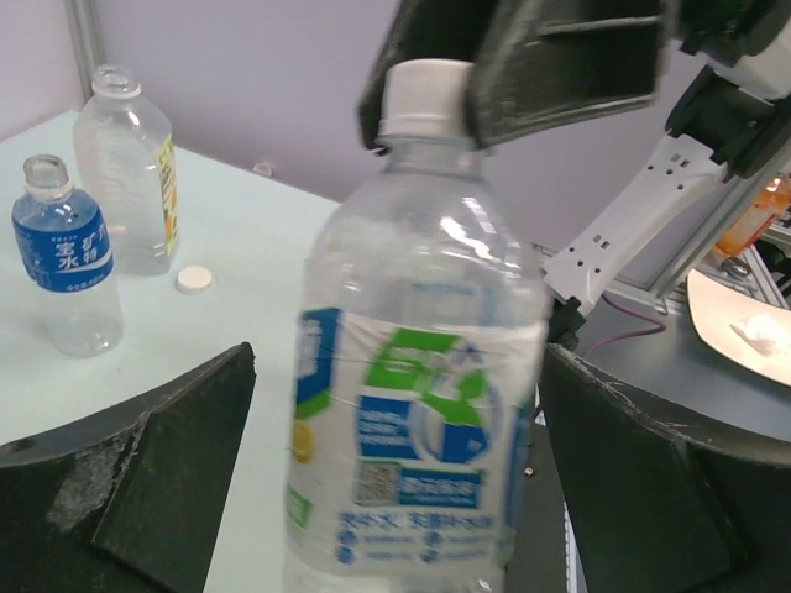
**Sweeping the blue-labelled bottle at (x=58, y=222) away from the white cap at (x=424, y=89) means moving it which way in the image, left or right?
1: left
2: right**
1

**Suppose a depth sensor's output is colored so far things are bright and near things are dark. Which of the white cap at (x=424, y=89) or the blue-labelled bottle at (x=58, y=222) shows up darker?
1: the blue-labelled bottle
2: the white cap**
2

**If the arm drove the camera straight at either of the blue-labelled bottle at (x=58, y=222) or the white cap at (x=424, y=89) at the same speed, which would leave more time to stop before impact?
1: the blue-labelled bottle
2: the white cap**
1

**If the arm picks up objects in order from the right of the image to the left, which does it grab first, the white cap at (x=424, y=89) or the blue-labelled bottle at (x=58, y=222)?
1: the blue-labelled bottle
2: the white cap**
2

